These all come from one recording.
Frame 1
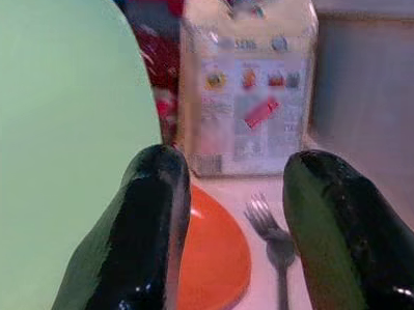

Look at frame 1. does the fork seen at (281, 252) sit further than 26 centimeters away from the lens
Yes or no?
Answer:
yes
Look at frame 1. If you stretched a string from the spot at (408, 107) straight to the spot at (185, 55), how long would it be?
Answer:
~25.6 centimeters
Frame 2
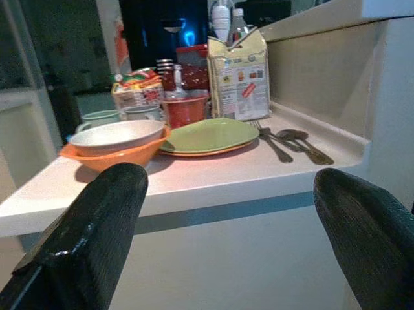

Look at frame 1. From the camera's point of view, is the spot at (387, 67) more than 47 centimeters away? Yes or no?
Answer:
no
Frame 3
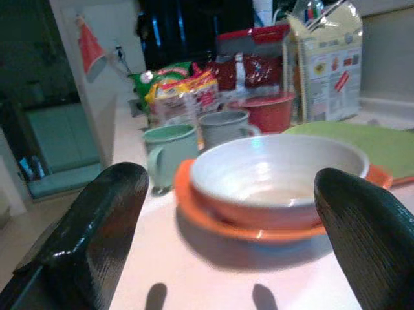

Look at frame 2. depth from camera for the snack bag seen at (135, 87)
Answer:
~76.4 centimeters
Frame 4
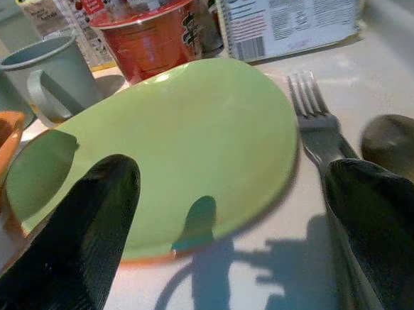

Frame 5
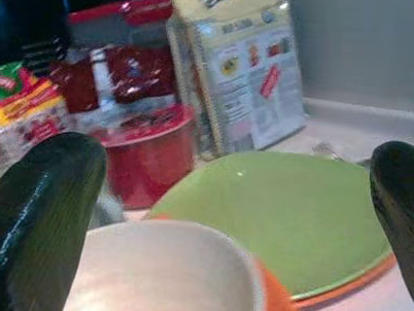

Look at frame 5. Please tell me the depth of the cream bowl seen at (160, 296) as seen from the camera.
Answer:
~25.0 centimeters
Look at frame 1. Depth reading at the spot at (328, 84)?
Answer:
~50.2 centimeters
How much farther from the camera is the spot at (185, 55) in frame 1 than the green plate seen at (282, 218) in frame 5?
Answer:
12.1 centimeters
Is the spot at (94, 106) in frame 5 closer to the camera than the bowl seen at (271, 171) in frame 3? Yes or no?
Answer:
no
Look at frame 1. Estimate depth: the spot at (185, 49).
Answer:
~49.0 centimeters
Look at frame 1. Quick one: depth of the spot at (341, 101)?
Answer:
~47.0 centimeters
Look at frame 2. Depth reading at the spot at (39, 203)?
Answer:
~39.4 centimeters
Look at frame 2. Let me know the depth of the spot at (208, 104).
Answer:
~76.3 centimeters
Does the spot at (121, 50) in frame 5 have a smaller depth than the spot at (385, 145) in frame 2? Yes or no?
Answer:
no
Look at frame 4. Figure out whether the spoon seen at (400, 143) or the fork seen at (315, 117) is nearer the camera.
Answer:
the spoon
